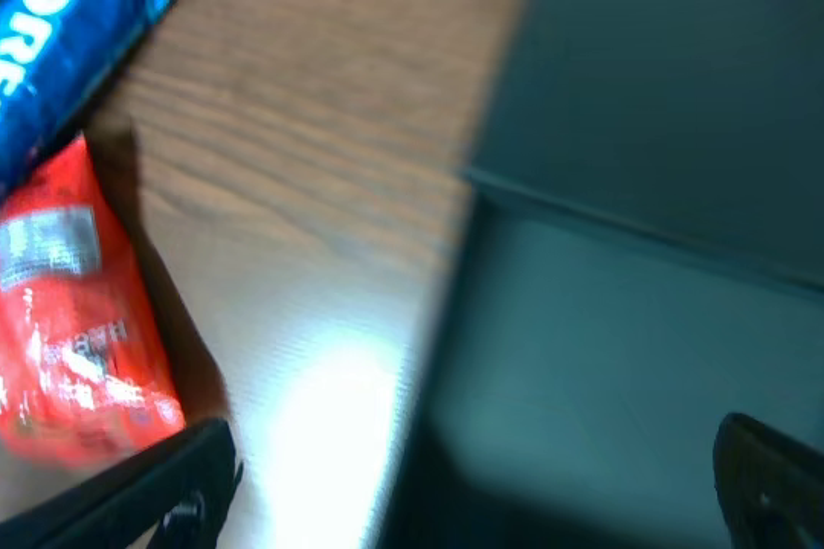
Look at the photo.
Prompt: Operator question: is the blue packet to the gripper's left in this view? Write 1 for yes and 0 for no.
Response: 1

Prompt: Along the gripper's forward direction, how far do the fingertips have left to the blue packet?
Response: 168 mm

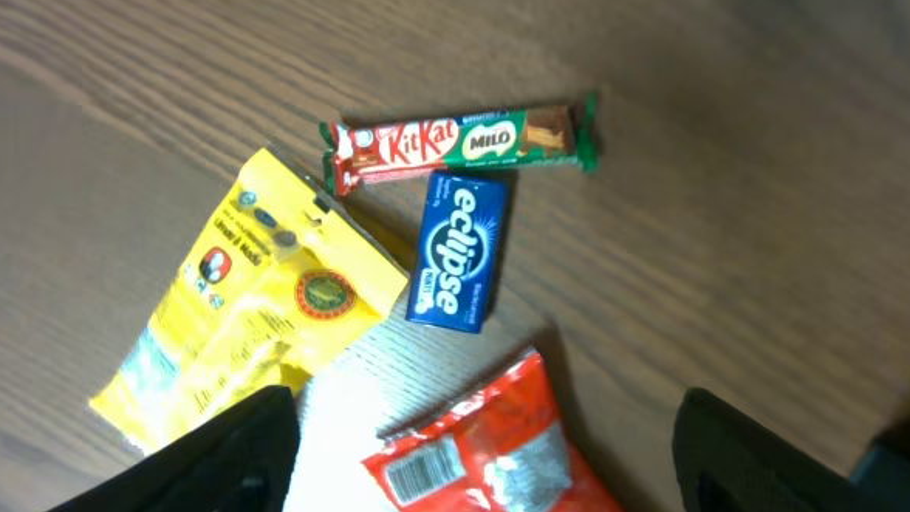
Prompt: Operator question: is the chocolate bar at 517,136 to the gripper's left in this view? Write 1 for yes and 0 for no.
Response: 0

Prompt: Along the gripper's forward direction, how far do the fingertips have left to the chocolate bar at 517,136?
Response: 174 mm

